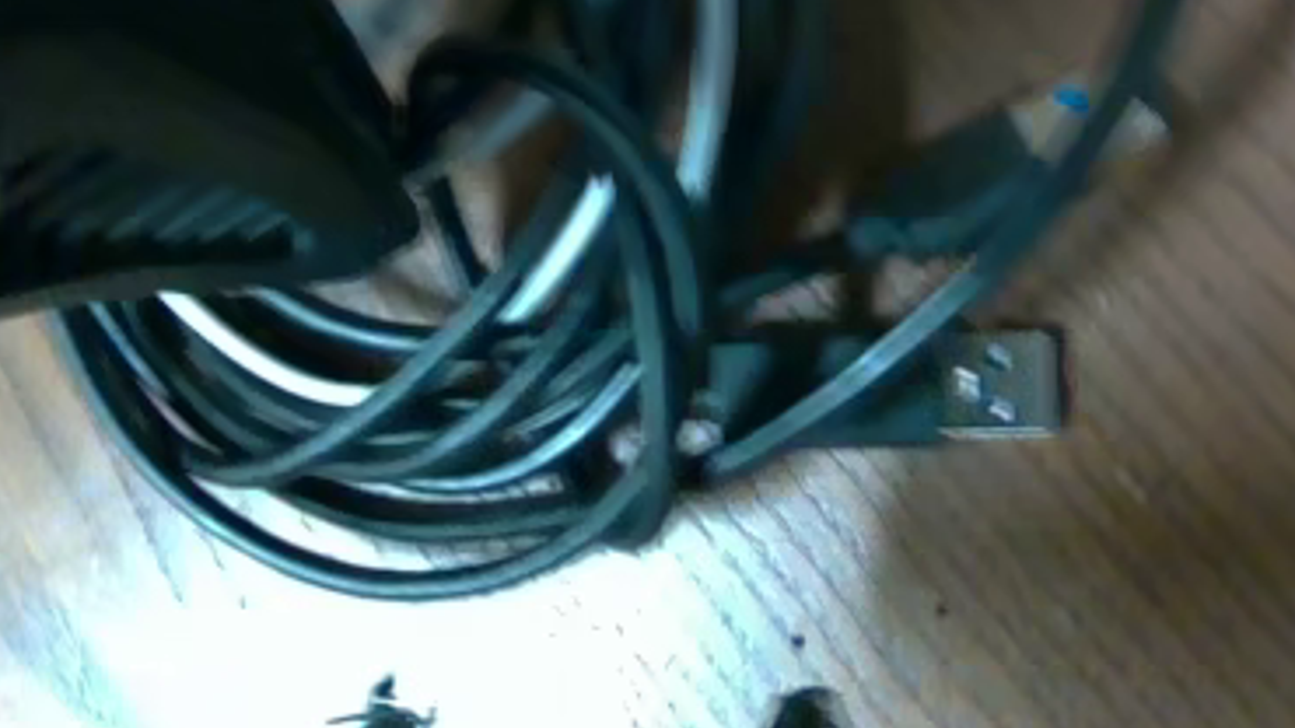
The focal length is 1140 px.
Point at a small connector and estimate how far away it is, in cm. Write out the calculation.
Position in the image: (999, 365)
Edge pixels: (943, 385), (1065, 385)
Size in pixels = 1065 - 943 = 122 px
Physical size: about 1.4 cm
Depth = focal length * physical size / size in pixels = 1140 * 1.4 / 122 = 13.1 cm
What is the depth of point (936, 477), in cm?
13.9
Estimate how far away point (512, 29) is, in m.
0.158
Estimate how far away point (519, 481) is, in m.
0.147
